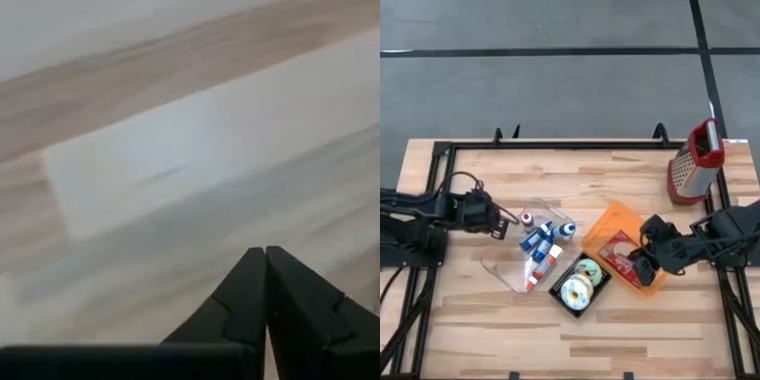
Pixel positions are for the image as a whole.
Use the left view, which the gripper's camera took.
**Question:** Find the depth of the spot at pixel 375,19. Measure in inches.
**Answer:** 7.2

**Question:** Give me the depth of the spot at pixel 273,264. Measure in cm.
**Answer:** 8.7

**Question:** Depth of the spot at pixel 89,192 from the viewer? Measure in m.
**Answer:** 0.180

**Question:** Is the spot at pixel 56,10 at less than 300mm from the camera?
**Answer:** yes

